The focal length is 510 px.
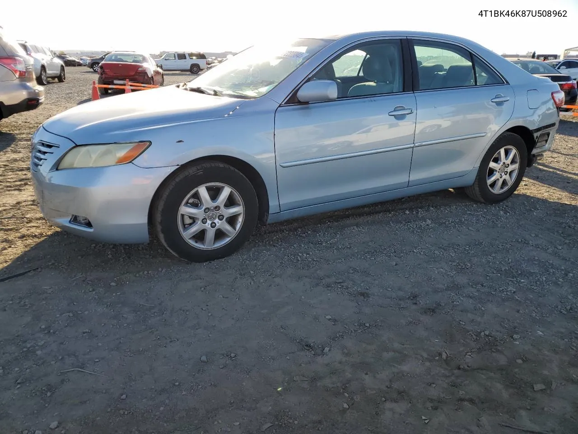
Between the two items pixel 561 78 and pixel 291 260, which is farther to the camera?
pixel 561 78

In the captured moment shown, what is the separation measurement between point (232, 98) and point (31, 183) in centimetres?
302

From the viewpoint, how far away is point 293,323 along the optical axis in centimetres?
296

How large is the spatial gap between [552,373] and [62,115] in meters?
3.68

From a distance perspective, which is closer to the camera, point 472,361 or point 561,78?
point 472,361

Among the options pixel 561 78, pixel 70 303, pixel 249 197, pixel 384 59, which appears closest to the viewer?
pixel 70 303

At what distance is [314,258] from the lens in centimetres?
385

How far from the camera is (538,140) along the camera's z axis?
206 inches

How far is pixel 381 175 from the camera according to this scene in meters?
4.32

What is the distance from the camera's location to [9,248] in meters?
3.88

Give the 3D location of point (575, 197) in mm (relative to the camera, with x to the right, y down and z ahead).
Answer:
(3170, -217, 5594)

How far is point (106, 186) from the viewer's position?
3.27 meters

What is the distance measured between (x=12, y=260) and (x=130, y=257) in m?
0.84

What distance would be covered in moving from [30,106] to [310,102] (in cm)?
628

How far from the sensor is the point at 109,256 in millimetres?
3793

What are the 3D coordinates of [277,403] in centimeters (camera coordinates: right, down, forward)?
(-5, 85, 230)

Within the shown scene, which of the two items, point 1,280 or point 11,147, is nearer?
point 1,280

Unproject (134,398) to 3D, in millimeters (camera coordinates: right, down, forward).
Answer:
(-712, 837, 2328)

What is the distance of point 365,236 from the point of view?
4.28 meters

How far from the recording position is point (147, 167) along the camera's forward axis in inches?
131

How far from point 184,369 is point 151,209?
1339 millimetres

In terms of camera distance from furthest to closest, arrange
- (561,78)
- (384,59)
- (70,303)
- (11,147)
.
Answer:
(561,78), (11,147), (384,59), (70,303)

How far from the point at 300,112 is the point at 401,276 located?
1.42 meters
